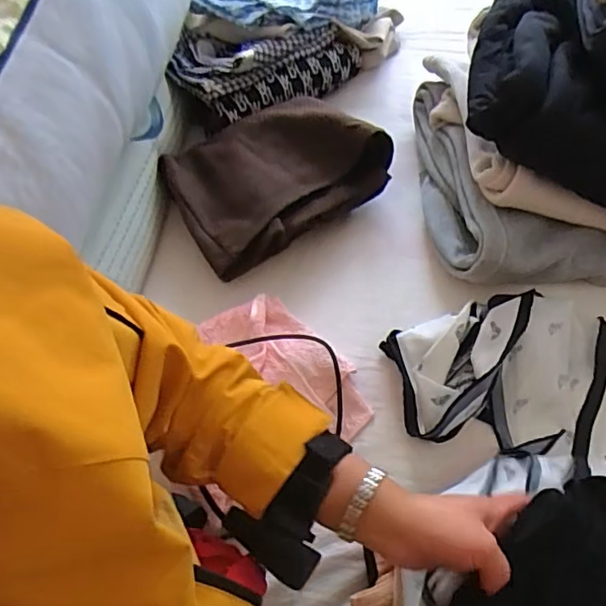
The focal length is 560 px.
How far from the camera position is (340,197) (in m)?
0.67

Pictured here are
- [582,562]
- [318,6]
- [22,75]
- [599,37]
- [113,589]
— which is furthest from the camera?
[318,6]

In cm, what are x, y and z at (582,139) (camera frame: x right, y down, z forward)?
(27.0, -15.7, 52.6)

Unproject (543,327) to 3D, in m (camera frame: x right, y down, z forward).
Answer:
(0.242, 0.025, 0.536)

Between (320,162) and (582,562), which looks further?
(320,162)

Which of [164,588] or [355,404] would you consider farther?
[355,404]

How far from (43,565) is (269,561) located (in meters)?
0.21

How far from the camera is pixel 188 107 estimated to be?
0.85 metres

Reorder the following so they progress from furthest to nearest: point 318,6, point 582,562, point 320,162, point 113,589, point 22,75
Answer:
1. point 318,6
2. point 320,162
3. point 22,75
4. point 582,562
5. point 113,589

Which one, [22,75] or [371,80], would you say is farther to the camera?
[371,80]

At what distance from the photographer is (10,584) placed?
19.5cm

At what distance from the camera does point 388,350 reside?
58.1cm

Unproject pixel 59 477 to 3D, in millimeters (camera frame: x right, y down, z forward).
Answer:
(-78, 57, 186)

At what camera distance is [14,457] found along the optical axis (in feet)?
0.59

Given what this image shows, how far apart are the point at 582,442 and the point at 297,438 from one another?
29.1 cm

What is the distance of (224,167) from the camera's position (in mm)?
703

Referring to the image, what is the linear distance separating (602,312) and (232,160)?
18.07 inches

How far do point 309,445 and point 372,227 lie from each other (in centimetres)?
39.6

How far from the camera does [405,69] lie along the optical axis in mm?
883

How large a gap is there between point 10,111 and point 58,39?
11.0 centimetres

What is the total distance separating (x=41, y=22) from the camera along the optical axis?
0.58m

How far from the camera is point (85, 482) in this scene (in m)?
0.19

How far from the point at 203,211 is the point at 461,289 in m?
0.31
